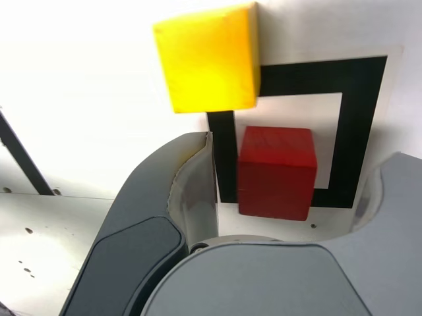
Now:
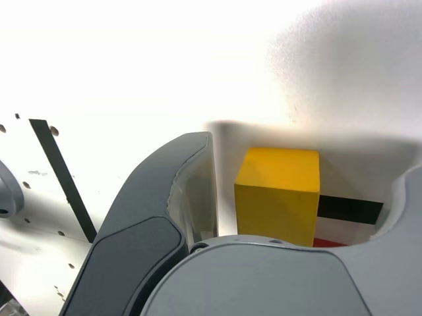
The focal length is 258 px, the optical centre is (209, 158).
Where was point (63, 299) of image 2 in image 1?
[32, 276]
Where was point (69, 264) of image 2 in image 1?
[26, 229]
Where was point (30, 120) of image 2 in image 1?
out of view
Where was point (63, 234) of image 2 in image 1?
[10, 191]
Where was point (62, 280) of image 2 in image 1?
[25, 252]
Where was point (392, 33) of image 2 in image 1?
out of view
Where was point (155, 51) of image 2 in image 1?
out of view
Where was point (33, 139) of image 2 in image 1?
out of view
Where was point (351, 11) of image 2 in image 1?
out of view
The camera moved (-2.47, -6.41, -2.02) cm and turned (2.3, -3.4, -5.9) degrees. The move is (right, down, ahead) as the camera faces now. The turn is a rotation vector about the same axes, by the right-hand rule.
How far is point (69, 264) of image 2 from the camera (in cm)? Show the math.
Match in image 1: (26, 229)
Lens distortion: small
Without the rotation = (26, 229) rotated by (-2.3, 3.4, 5.9) degrees = (40, 219)
Parallax in y = 219 - 264 = -45 px
Pixels from centre = 219 - 158 = 61 px
Depth = (focal length * move down - pixels from centre * move ahead) / parallax = (258 * (-6.41) - 61 * (-2.02)) / (-45) = (-1653.78 - (-123.22)) / (-45) = -1530.56 / (-45) = 34.0 cm
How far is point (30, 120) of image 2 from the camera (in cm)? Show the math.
Match in image 1: out of view, so can't triangulate
Estimated depth ~ 21.4 cm
